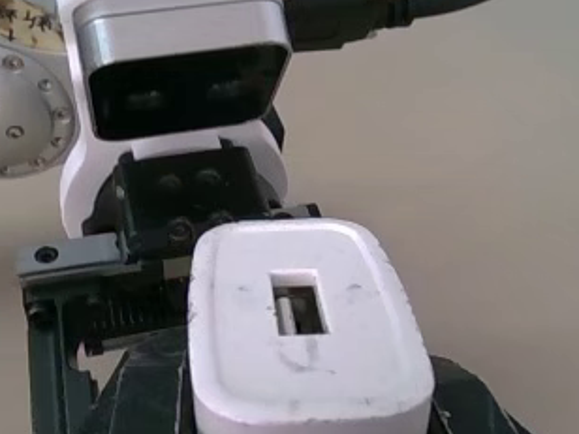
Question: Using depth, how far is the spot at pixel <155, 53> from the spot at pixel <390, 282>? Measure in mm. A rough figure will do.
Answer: 80 mm

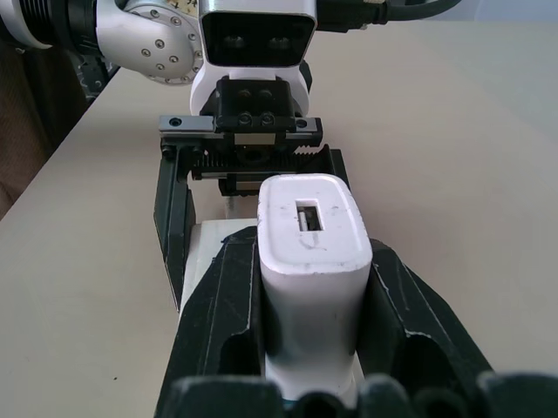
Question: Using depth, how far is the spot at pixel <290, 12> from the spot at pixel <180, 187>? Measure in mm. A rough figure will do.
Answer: 83 mm

